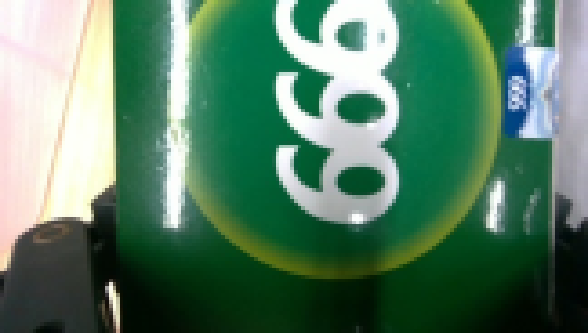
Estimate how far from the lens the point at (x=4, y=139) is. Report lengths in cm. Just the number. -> 14.2
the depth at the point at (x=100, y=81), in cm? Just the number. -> 14.4
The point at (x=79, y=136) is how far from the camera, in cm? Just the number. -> 14.3
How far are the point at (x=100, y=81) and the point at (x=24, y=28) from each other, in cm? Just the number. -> 4.3
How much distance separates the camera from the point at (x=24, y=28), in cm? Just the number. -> 14.3
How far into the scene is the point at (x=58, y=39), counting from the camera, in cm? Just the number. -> 14.3
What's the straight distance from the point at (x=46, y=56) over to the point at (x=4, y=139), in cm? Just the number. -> 4.4
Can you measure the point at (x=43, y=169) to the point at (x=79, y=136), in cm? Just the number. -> 2.3
